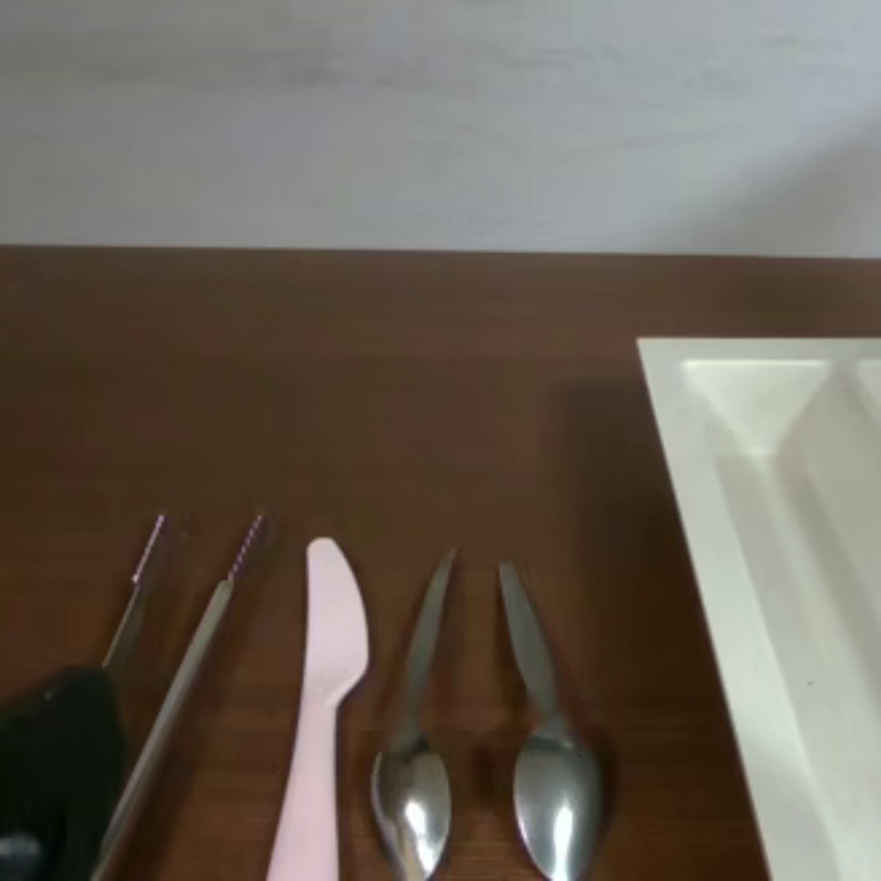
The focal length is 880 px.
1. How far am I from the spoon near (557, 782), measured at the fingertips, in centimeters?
The fingertips are 17.8 cm from the spoon near (557, 782).
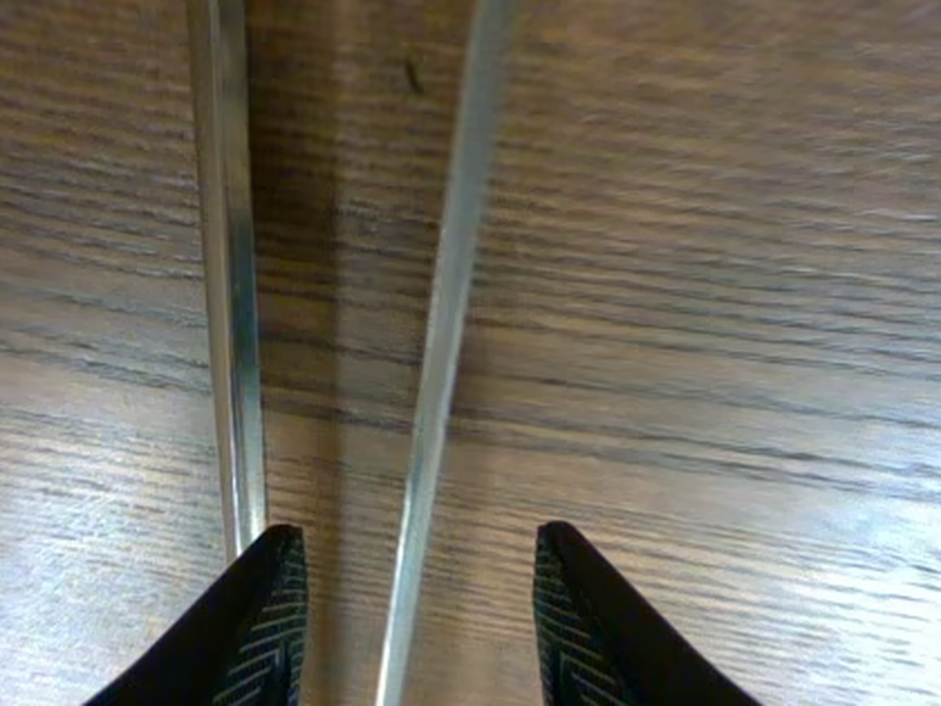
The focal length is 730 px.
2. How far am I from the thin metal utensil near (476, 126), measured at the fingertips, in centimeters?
The fingertips are 5.9 cm from the thin metal utensil near (476, 126).
